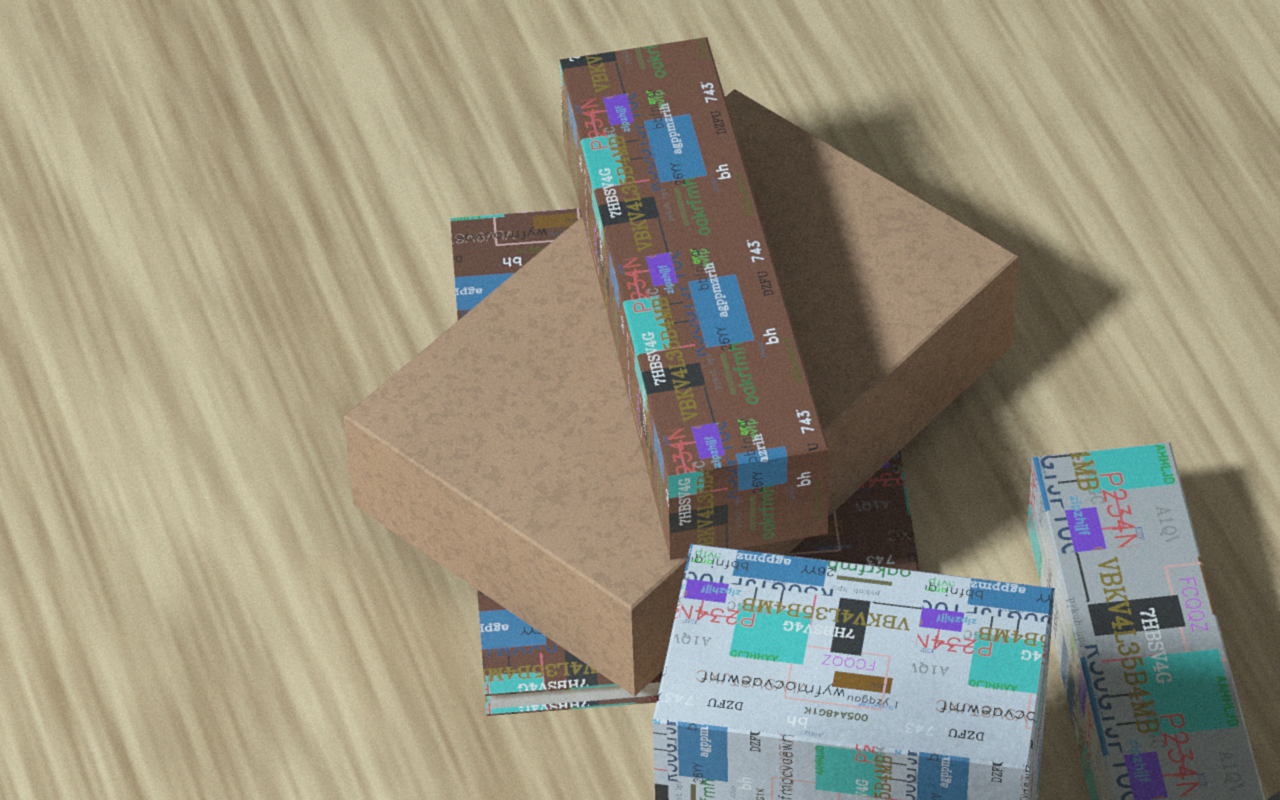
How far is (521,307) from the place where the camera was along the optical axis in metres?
1.347

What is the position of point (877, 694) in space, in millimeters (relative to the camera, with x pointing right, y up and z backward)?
(62, -77, -1110)

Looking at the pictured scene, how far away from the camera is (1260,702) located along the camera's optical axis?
1307mm

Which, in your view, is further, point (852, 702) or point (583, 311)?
point (583, 311)

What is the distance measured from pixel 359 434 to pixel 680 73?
0.515 feet

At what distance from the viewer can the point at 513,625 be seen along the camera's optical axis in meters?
1.319

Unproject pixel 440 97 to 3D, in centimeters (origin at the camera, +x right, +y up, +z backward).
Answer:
(-7.0, 10.6, -148.9)

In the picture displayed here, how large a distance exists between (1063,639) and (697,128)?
0.198 metres

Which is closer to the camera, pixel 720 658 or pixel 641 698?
pixel 720 658

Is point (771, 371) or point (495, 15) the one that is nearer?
point (771, 371)

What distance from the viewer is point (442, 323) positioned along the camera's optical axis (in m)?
1.418

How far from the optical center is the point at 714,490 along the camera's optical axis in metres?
1.257

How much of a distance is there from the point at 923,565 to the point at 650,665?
103mm

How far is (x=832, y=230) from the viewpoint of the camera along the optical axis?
1.366 m

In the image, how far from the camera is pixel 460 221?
143.4 cm

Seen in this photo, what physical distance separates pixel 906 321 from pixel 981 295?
2.8 cm

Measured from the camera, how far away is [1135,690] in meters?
1.265
